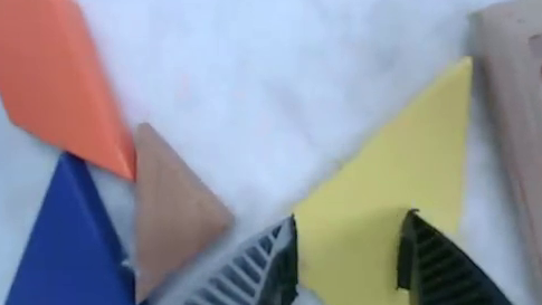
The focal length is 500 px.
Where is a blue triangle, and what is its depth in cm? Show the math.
Location: (65, 268)
Endpoints: (30, 232), (132, 271)
Size in the image = sqrt((132 - 30)^2 + (271 - 232)^2) = 109 px
True size ≈ 2.6 cm
Depth = focal length * true size / size in the image = 500 * 2.6 / 109 = 11.9 cm
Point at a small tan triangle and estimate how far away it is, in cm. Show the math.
Location: (171, 207)
Endpoints: (135, 212), (230, 212)
Size in the image = 230 - 135 = 95 px
True size ≈ 2.4 cm
Depth = focal length * true size / size in the image = 500 * 2.4 / 95 = 12.6 cm
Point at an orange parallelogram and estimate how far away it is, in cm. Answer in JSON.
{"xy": [47, 62], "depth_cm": 12.1}
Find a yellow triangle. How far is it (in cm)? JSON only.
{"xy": [410, 173], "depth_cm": 13.0}
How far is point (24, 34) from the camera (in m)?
0.120
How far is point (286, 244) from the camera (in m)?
0.114
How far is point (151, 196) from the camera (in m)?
0.127
